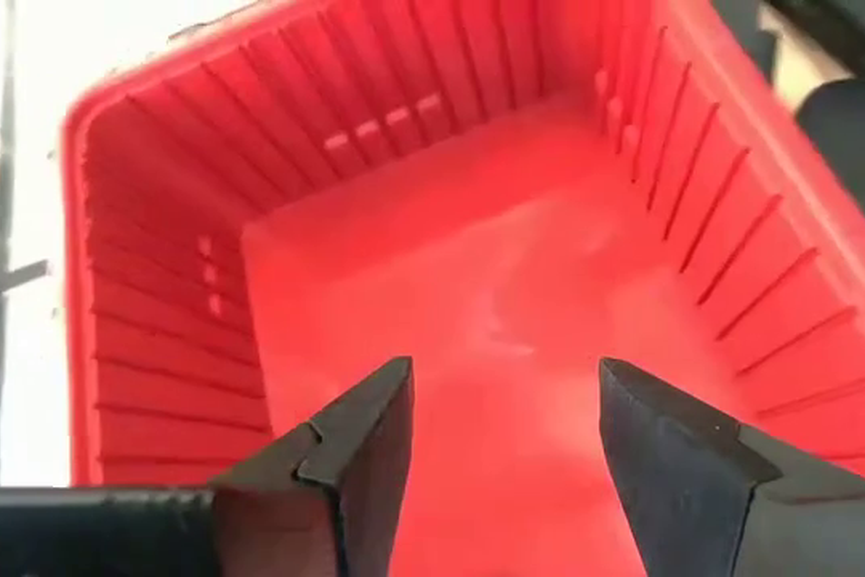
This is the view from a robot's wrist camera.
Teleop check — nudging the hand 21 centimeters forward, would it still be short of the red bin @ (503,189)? yes
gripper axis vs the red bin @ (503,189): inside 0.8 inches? no
